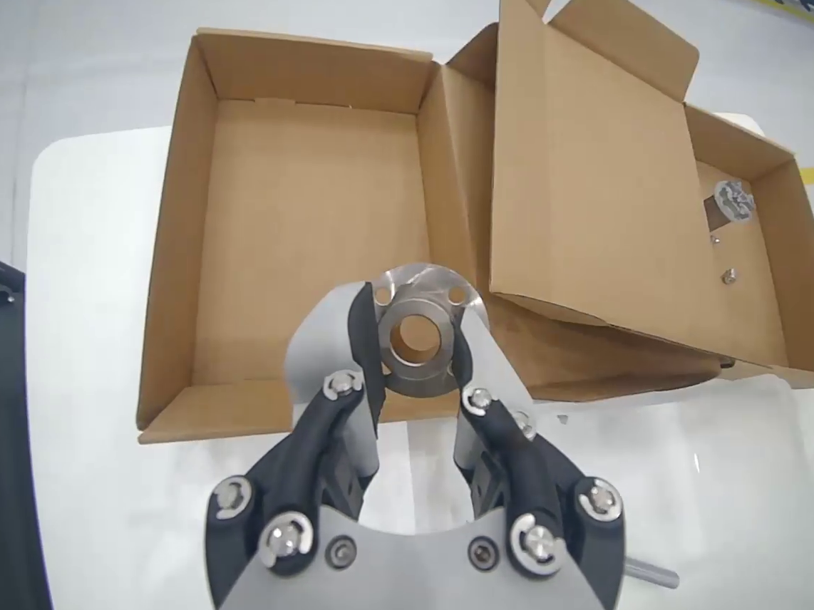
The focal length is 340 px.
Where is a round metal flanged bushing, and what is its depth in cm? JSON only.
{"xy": [418, 288], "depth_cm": 13.5}
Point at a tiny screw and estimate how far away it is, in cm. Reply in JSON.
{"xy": [484, 552], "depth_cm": 6.3}
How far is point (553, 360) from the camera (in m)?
0.27
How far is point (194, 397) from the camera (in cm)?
24.7
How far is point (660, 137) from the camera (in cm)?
33.9
